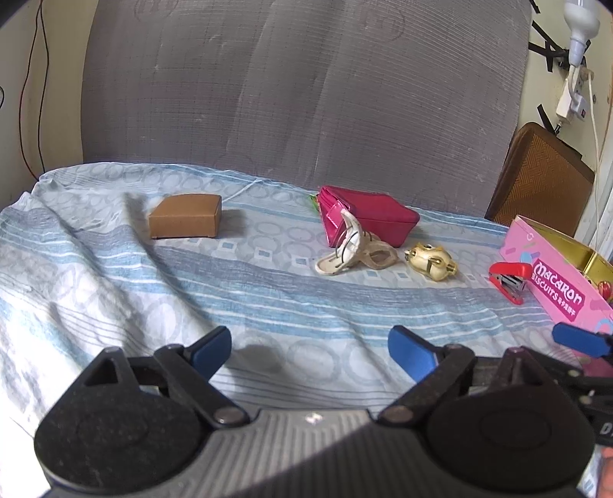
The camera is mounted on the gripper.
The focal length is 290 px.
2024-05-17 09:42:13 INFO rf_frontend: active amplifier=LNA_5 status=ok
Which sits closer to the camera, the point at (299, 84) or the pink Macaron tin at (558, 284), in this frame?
the pink Macaron tin
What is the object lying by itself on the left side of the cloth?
It is a small brown rectangular block or box.
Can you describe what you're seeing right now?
I see a bed-like surface covered with a blue and white patterned cloth, with several small items spread across it, a large grey panel behind it, and my black gripper in the foreground.
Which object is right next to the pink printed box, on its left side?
The red stapler.
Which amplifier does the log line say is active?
LNA_5
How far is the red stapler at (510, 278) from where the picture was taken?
11.2 inches
